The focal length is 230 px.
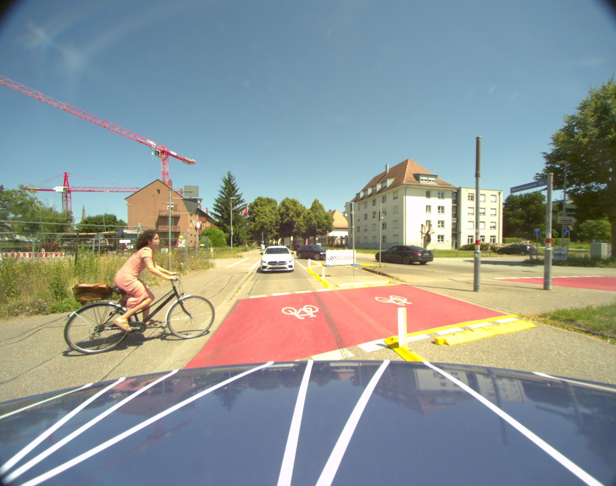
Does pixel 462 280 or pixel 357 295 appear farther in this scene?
pixel 462 280

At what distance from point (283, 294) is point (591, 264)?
21.3m

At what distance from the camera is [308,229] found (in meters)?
56.3

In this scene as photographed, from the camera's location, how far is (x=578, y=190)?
15484 mm

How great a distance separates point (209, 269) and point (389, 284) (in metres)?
10.0

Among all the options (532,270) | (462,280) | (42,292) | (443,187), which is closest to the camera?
(42,292)

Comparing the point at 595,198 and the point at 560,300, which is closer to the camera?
the point at 560,300

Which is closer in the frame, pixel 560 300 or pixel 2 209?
pixel 560 300

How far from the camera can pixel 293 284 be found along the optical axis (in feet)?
29.2

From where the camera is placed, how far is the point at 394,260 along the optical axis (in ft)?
55.6

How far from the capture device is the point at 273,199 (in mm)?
79699

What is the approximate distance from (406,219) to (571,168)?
78.1 feet

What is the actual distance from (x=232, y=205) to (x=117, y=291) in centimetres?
5125

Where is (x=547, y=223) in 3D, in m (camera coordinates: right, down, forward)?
(69.68, -5.69, 64.77)

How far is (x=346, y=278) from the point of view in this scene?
1048 cm

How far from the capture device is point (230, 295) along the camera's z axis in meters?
7.10

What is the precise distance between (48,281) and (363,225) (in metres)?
53.1

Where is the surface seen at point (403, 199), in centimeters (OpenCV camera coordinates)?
(1708, -780, 4016)

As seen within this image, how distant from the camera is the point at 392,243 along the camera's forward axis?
4327 centimetres

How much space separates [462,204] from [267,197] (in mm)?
57567

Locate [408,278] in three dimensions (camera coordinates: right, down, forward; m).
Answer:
(4.30, 1.53, 9.51)

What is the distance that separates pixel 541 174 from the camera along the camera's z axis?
1622 cm

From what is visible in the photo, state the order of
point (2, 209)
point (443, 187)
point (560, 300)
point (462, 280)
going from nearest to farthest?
point (560, 300) → point (462, 280) → point (443, 187) → point (2, 209)
